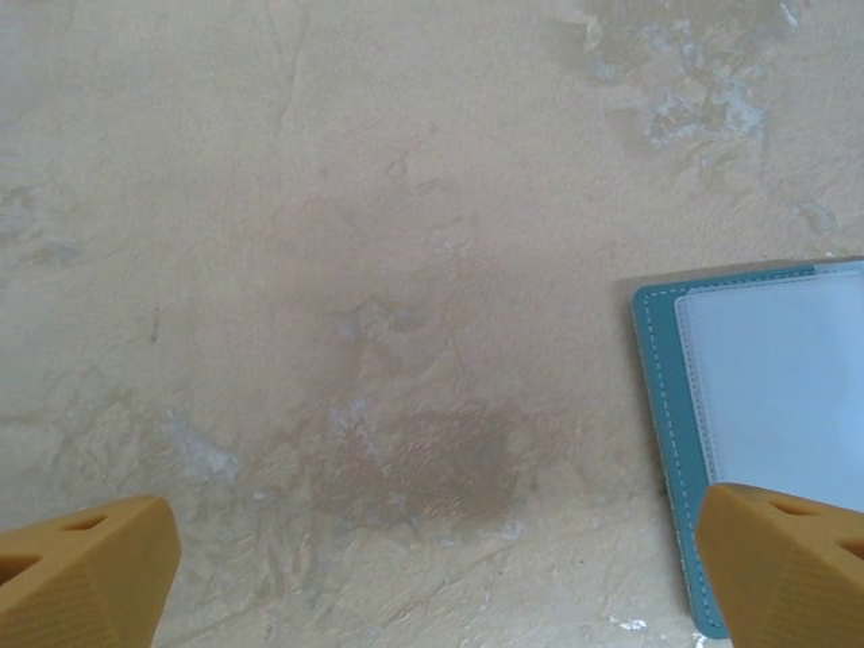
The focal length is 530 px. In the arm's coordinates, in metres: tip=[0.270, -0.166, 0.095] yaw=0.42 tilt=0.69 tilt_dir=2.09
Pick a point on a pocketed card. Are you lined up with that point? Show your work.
Pocketed card: pixel (753, 357)
Spot straight below the gripper: (449, 482)
Gap right in the picture ≈ 0.094 m
Gap up in the picture ≈ 0.039 m
Picture right, in the arm's axes = (cos(yaw), sin(yaw)) = (cos(0.42), sin(0.42)) = (0.913, 0.408)
Picture up, in the arm's axes = (-sin(yaw), cos(yaw)) = (-0.408, 0.913)
Move = gap right × picture right + gap up × picture up = 0.094 × (0.913, 0.408) + 0.039 × (-0.408, 0.913) = (0.070, 0.074) m
New position = tip + move = (0.270, -0.166) + (0.070, 0.074) = (0.340, -0.092) m
Length of the move = √(0.070² + 0.074²) = 0.102 m
Lined up (within 0.02 m)? 0.102 ≥ 0.02, so no
